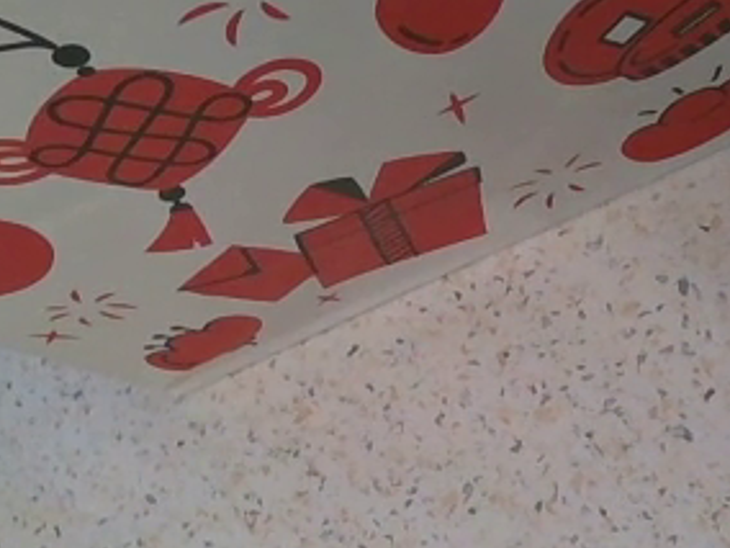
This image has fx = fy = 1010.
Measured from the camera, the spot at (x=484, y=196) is 25.2 centimetres away.
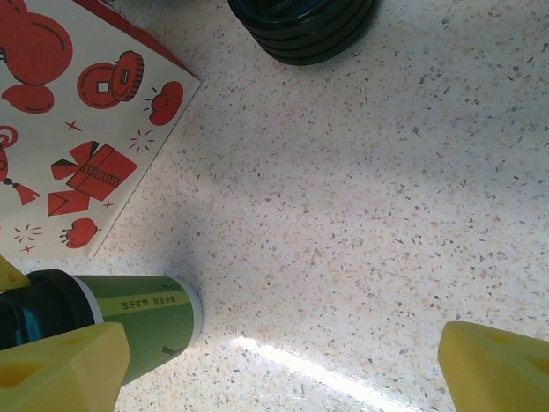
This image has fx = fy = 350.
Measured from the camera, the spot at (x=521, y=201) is 18.0 centimetres away.
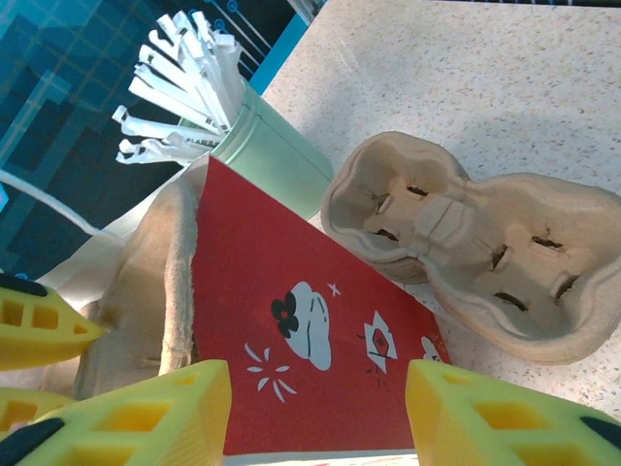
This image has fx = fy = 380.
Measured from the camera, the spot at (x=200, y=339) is 10.6 centimetres away.
